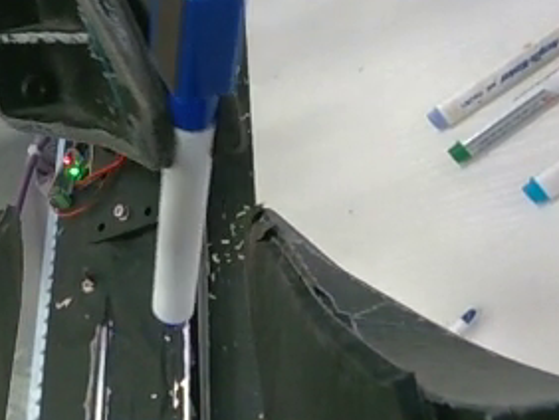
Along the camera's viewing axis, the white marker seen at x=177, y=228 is 0.159 m out.
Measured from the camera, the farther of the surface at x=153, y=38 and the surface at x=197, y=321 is the surface at x=197, y=321.
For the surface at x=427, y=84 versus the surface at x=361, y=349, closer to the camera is the surface at x=361, y=349.
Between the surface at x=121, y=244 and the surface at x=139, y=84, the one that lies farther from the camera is the surface at x=121, y=244.
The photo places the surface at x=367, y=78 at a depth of 0.467 m.
